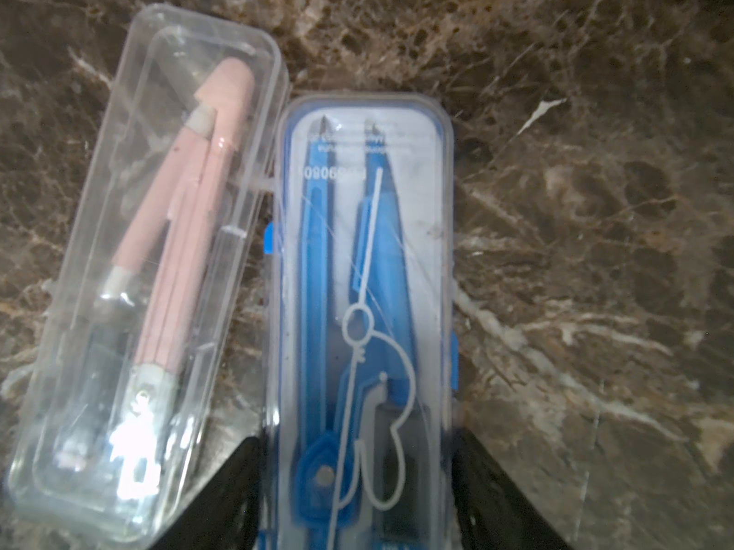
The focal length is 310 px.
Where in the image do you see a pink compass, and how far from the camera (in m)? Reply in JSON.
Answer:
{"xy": [174, 290], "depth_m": 0.089}

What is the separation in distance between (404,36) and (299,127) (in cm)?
5.0

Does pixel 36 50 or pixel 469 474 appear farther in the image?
pixel 36 50

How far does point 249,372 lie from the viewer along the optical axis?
0.097 meters

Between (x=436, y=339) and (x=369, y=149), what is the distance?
52 mm

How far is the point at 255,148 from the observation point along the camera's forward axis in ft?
0.302

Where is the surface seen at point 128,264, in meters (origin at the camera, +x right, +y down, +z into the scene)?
(-0.073, -0.003, 0.091)

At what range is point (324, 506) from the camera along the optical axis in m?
0.081

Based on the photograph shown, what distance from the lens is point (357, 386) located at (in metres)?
0.082

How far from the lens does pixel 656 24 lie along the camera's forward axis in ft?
0.340

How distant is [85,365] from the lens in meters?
0.095

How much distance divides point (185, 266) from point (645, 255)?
5.63 inches

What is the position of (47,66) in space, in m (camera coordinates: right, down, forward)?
(-0.109, -0.066, 0.100)

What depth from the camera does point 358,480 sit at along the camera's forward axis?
8.1cm

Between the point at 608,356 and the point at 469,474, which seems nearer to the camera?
the point at 469,474

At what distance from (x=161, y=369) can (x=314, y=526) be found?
5.9 cm

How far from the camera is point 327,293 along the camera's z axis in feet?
0.274
